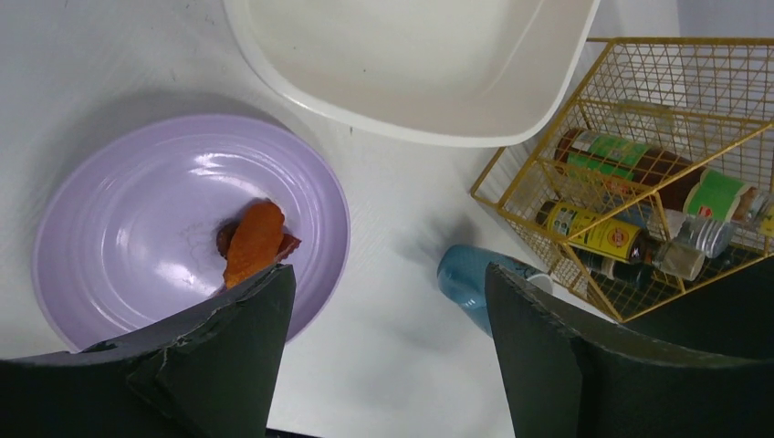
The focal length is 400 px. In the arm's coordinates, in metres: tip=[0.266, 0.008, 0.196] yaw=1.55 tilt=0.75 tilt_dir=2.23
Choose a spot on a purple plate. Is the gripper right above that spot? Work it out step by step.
Purple plate: pixel (130, 265)
Going straight down, the gripper lands at: (249, 166)
Offset right in the picture ≈ -0.085 m
Offset up in the picture ≈ -0.054 m
Picture right, in the arm's axes = (cos(yaw), sin(yaw)) = (cos(1.55), sin(1.55)) = (0.021, 1.000)
Picture up, in the arm's axes = (-sin(yaw), cos(yaw)) = (-1.000, 0.021)
Move = offset right · picture right + offset up · picture up = -0.085 · (0.021, 1.000) + (-0.054) · (-1.000, 0.021) = (0.052, -0.086) m
Target = tip + move = (0.266, 0.008) + (0.052, -0.086) = (0.318, -0.078) m
Length of the move = √(0.052² + (-0.086)²) = 0.100 m
Lined up (within 0.02 m)? 0.100 ≥ 0.02, so no
